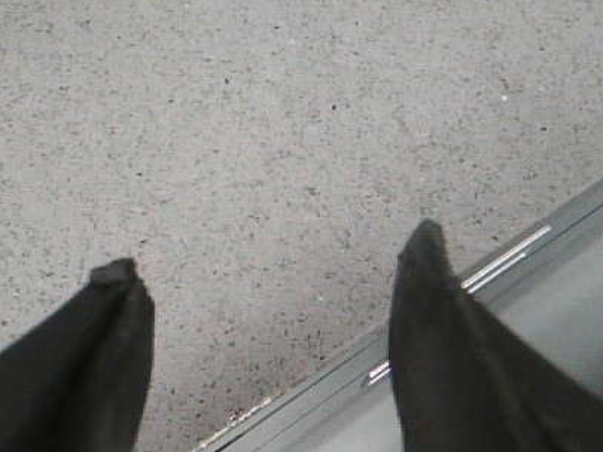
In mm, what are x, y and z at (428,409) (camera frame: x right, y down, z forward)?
(18, 26, 108)

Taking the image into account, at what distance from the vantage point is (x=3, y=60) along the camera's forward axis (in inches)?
15.88

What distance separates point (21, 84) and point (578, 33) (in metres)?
0.322

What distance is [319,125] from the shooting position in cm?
39.7

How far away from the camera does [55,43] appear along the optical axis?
40.9cm

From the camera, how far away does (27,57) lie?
404 millimetres

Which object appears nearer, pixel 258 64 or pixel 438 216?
pixel 438 216

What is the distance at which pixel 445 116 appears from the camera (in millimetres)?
402

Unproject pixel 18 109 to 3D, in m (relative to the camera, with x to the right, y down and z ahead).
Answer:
(-0.154, -0.064, 0.392)

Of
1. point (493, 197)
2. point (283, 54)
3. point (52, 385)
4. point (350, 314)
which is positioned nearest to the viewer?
point (52, 385)

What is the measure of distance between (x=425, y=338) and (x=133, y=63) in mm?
334

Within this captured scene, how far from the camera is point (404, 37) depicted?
421mm

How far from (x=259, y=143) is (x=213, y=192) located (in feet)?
0.123

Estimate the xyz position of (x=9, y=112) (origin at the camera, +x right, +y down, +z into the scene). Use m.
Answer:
(-0.159, -0.062, 0.391)

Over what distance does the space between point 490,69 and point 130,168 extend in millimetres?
210

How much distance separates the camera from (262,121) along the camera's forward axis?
0.396 metres

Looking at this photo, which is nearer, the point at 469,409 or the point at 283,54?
the point at 469,409

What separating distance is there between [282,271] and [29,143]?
15.2 cm

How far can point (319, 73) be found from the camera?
409 millimetres

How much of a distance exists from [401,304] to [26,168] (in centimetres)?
30.3

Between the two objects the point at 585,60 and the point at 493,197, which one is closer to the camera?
the point at 493,197

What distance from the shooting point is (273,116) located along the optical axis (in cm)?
39.7

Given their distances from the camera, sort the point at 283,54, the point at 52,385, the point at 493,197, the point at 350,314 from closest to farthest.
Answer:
the point at 52,385, the point at 350,314, the point at 493,197, the point at 283,54
